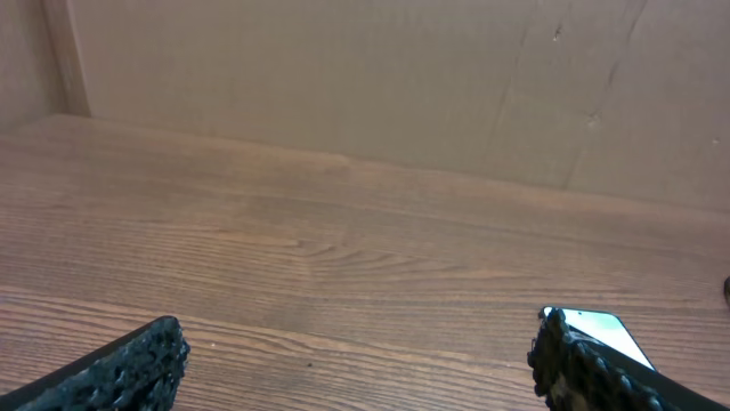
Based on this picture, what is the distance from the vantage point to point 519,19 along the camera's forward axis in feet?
1.71

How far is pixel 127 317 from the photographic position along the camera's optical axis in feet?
0.95

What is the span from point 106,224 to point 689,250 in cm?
72.6

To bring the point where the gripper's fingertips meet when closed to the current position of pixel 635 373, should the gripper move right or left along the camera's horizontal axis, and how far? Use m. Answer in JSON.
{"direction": "right", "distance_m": 0.049}

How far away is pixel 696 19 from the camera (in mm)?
506

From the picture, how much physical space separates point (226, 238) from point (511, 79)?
18.17 inches

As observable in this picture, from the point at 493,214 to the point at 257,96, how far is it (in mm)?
407

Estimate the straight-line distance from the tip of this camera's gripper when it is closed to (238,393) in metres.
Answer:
0.20

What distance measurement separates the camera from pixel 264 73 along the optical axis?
0.58 meters

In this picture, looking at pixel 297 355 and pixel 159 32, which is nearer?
pixel 297 355

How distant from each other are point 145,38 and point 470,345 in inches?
24.52

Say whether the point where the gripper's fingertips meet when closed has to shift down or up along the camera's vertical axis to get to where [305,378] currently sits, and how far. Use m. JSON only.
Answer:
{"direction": "down", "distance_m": 0.091}

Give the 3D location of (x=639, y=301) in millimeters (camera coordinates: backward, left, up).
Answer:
(-389, -290, -102)

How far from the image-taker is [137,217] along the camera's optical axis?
40.7cm

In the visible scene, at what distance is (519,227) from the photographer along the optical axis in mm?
493

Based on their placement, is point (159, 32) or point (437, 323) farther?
point (159, 32)

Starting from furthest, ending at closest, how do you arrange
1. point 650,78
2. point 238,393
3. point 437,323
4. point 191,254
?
point 650,78
point 191,254
point 437,323
point 238,393

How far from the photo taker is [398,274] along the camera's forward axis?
38.0 cm

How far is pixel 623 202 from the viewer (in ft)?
1.99

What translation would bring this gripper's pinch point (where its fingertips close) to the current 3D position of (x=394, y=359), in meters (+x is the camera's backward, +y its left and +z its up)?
(-0.195, -0.023, -0.086)

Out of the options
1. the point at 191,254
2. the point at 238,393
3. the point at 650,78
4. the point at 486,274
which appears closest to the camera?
the point at 238,393

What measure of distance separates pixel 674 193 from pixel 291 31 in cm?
68.3

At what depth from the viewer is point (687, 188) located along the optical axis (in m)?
0.62

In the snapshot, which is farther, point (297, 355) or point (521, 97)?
point (521, 97)

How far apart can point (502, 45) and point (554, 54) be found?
7.9 centimetres

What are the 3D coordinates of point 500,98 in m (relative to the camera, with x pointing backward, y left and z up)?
(-0.571, -0.207, 0.166)

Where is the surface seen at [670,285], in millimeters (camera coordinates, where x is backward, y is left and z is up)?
(-420, -349, -92)
